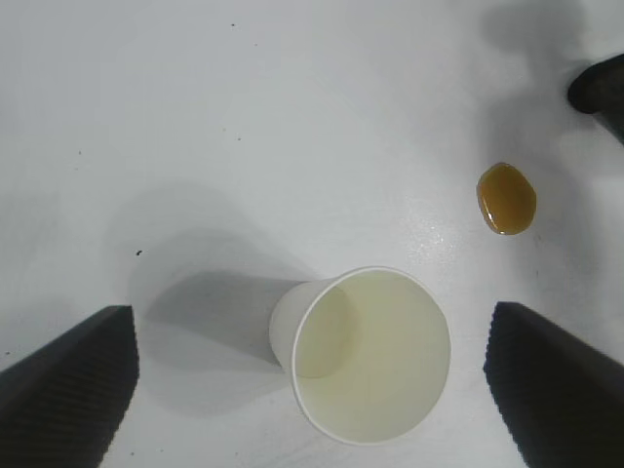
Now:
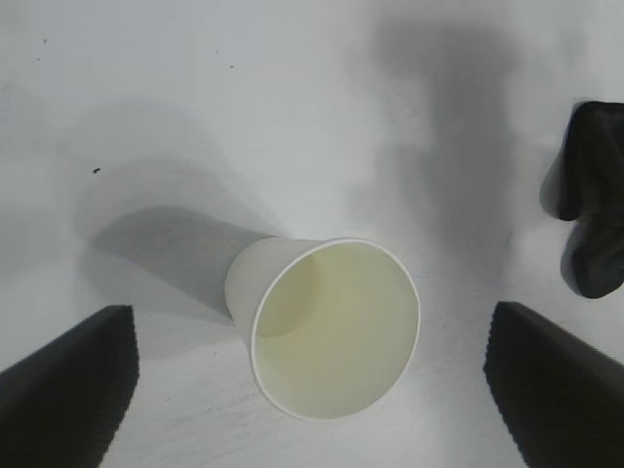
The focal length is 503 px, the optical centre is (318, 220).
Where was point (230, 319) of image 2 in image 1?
[279, 366]
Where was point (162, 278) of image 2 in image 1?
[211, 338]
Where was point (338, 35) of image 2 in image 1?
[331, 90]
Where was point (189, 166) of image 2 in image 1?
[218, 232]
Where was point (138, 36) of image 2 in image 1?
[156, 130]
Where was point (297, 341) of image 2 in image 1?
[346, 377]
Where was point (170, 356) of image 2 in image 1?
[230, 411]
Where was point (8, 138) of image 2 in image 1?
[61, 239]
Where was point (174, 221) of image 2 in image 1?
[212, 285]
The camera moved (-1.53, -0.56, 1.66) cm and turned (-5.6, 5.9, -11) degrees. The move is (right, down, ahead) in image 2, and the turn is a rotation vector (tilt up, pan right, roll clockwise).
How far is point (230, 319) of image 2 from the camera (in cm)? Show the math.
Match in image 1: (279, 366)
Lens distortion: small
Corrected for the turn = (279, 366) rotated by (5.6, -5.9, 11) degrees = (206, 301)
Disparity in x = 206 - 230 = -24 px
Pixels from centre = 206 - 318 = -112 px
Depth = (focal length * move right - pixels from centre * move ahead) / disparity = (503 * (-1.53) - (-112) * 1.66) / (-24) = (-769.59 - (-185.92)) / (-24) = -583.67 / (-24) = 24.3 cm
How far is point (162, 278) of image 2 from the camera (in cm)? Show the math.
Match in image 1: (211, 338)
Lens distortion: small
Corrected for the turn = (211, 338) rotated by (5.6, -5.9, 11) degrees = (142, 262)
Disparity in x = 142 - 162 = -20 px
Pixels from centre = 142 - 318 = -176 px
Depth = (focal length * move right - pixels from centre * move ahead) / disparity = (503 * (-1.53) - (-176) * 1.66) / (-20) = (-769.59 - (-292.16)) / (-20) = -477.43 / (-20) = 23.9 cm
